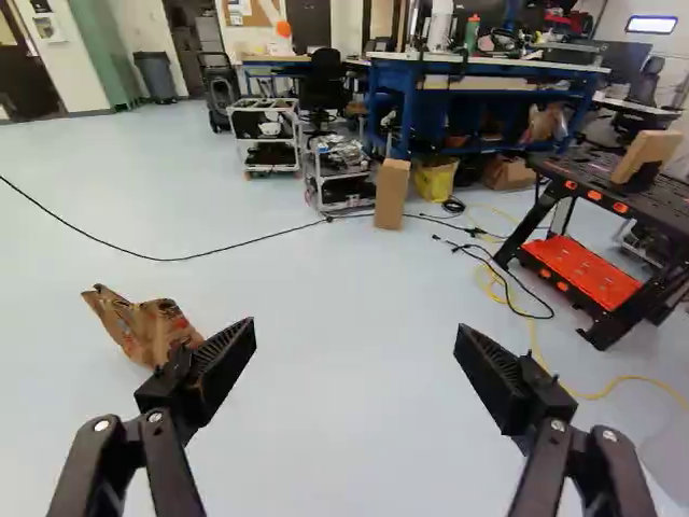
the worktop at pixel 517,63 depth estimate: 169 centimetres.
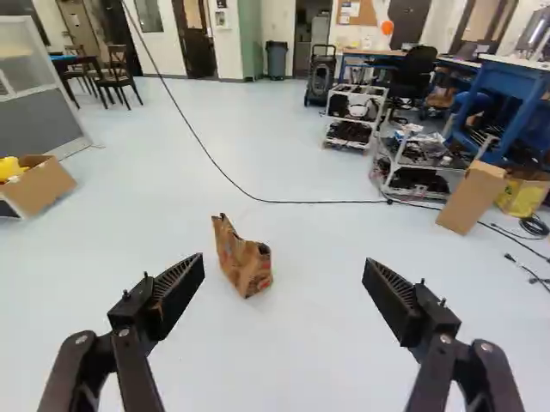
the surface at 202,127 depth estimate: 321 centimetres.
